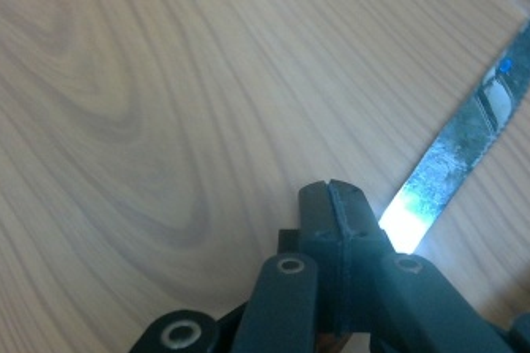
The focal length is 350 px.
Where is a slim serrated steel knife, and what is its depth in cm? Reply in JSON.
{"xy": [472, 130], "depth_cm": 11.3}
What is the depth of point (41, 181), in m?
0.124
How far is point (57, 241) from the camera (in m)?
0.120
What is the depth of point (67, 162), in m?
0.124
